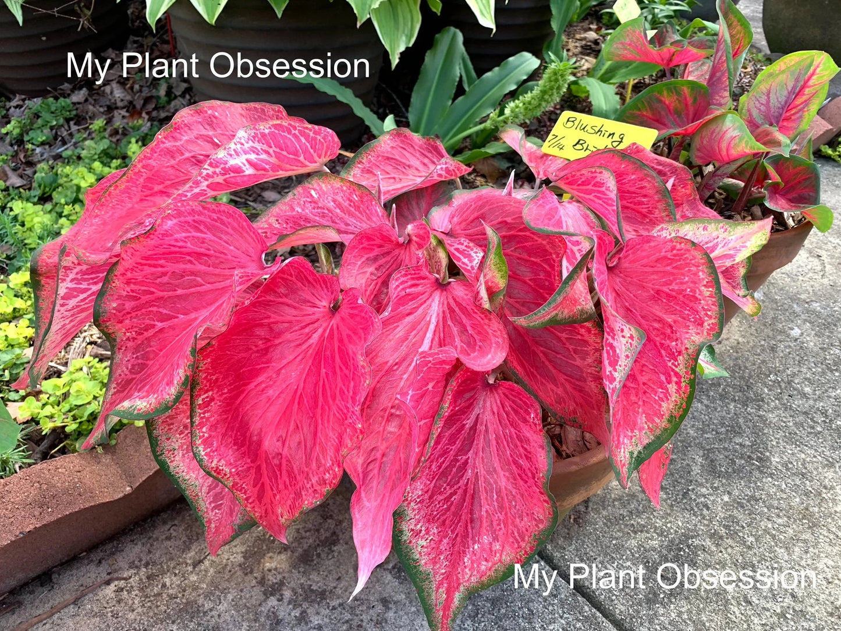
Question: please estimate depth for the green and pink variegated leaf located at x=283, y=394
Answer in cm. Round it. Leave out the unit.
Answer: 45

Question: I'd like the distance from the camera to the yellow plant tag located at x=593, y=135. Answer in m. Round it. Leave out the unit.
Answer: 0.61

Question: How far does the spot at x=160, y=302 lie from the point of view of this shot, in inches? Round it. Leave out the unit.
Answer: 18

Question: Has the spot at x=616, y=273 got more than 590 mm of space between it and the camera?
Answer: nope

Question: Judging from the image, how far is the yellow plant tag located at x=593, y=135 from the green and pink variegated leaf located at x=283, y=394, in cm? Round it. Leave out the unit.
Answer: 32

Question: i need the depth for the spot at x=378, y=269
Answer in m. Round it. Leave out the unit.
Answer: 0.50

